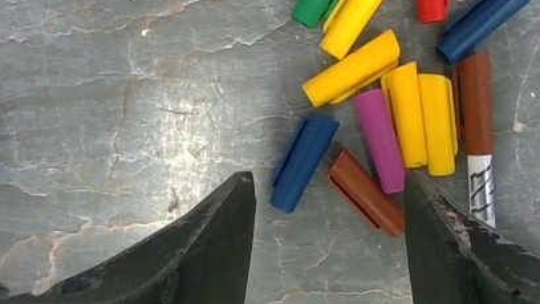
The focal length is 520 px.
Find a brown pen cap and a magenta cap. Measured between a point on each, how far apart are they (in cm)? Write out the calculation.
Brown pen cap: at (349, 178), depth ≈ 20.6 cm
Magenta cap: at (376, 121), depth ≈ 20.4 cm
Gap in the image plane ≈ 2.5 cm
Depth gap = 20.6 - 20.4 = 0.2 cm
Total distance = √(gap in the image plane² + depth gap²) = √(2.5² + 0.2²) = 2.5 cm
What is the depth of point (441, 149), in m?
0.208
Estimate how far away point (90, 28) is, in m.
0.204
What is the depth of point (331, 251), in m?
0.218
